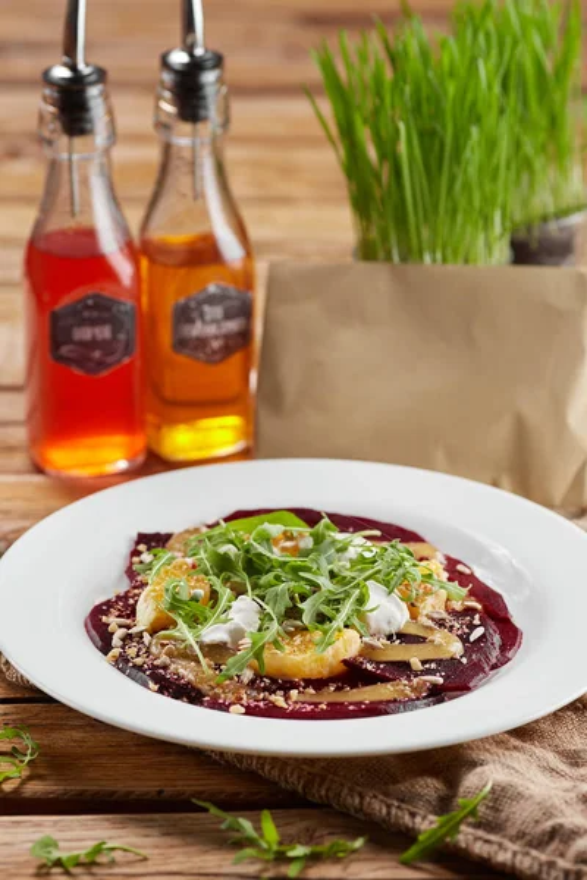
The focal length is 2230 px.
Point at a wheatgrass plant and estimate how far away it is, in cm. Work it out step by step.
Pixel: (423, 145)
Endpoints: (382, 25), (467, 263)
Apparent size = √((467 - 382)² + (263 - 25)²) = 253 px
Real size ≈ 15.1 cm
Depth = focal length · real size / apparent size = 2230 · 15.1 / 253 = 133.1 cm
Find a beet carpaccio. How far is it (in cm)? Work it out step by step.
Pixel: (303, 618)
Endpoints: (94, 609), (517, 627)
Apparent size = √((517 - 94)² + (627 - 609)²) = 423 px
Real size ≈ 19.3 cm
Depth = focal length · real size / apparent size = 2230 · 19.3 / 423 = 101.7 cm
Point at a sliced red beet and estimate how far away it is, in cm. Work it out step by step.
Pixel: (358, 669)
Endpoints: (88, 634), (520, 643)
Apparent size = √((520 - 88)² + (643 - 634)²) = 432 px
Real size ≈ 19.7 cm
Depth = focal length · real size / apparent size = 2230 · 19.7 / 432 = 101.7 cm
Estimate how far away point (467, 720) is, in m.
0.943
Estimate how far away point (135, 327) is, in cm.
124.6
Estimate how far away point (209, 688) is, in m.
0.976
